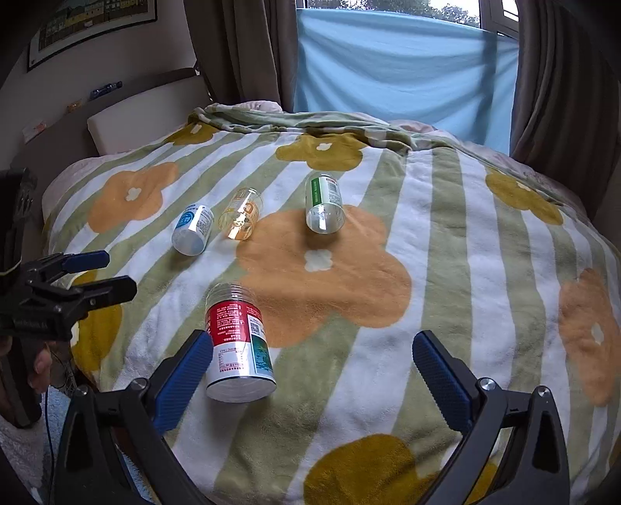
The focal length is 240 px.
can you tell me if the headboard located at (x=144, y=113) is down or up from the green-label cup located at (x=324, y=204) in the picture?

Up.

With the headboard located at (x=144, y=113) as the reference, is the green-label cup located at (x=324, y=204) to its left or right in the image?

Right.

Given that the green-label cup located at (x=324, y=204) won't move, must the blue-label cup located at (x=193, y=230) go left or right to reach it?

Right.

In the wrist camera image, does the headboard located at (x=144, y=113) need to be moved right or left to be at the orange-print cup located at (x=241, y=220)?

Right.

